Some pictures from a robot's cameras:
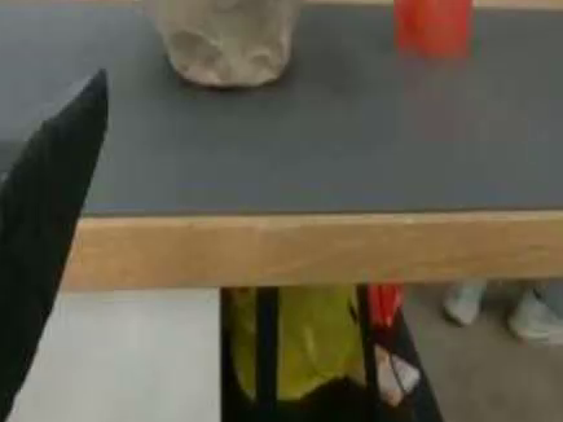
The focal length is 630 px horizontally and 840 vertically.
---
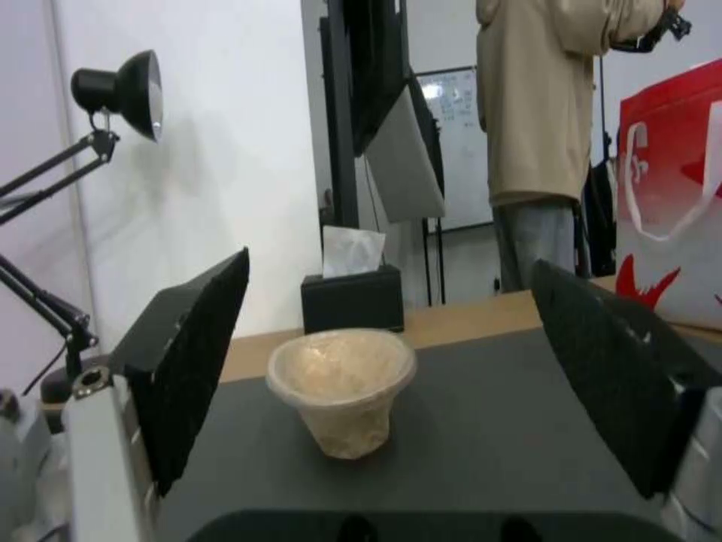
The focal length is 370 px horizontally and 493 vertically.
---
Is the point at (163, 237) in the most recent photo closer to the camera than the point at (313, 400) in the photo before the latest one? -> Yes.
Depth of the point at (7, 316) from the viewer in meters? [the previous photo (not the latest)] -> 0.096
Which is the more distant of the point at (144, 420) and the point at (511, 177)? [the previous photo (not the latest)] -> point at (144, 420)
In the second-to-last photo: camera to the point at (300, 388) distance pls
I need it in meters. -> 1.357
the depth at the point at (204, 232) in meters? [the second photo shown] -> 0.848
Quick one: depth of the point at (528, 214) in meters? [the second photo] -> 1.273
